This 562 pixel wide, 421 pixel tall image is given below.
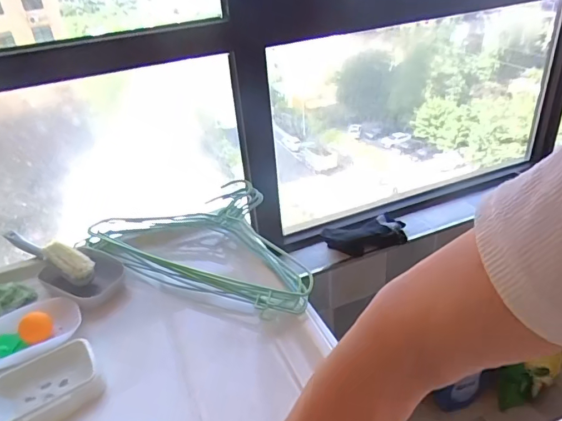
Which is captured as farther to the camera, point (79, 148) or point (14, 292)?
point (79, 148)

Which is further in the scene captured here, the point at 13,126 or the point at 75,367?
the point at 13,126

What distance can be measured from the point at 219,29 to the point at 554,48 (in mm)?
790

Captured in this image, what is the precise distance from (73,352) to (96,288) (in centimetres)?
15.1

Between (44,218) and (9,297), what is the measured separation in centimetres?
22.9

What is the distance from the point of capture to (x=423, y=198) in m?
1.135

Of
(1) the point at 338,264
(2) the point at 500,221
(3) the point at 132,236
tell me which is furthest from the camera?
(1) the point at 338,264

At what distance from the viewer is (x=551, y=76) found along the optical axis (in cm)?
109.8

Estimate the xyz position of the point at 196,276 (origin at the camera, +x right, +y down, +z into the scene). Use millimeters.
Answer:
(-115, 90, 609)

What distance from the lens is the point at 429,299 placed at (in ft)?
0.895

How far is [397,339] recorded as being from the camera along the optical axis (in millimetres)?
284

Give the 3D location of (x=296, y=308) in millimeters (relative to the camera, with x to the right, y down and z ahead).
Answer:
(19, 123, 558)

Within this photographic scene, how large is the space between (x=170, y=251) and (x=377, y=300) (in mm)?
523

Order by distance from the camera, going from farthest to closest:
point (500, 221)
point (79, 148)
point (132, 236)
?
1. point (79, 148)
2. point (132, 236)
3. point (500, 221)

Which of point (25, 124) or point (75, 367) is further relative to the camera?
point (25, 124)

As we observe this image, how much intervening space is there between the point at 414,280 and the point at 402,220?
82.2 cm

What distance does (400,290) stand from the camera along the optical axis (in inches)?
11.49

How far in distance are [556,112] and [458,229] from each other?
429 mm

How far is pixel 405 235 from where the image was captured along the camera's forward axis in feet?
3.405

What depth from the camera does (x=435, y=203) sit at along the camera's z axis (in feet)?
3.722

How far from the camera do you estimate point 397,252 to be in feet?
3.347

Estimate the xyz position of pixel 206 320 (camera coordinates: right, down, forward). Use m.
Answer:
(-0.101, 0.149, 0.605)

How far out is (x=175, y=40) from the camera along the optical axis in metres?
0.816
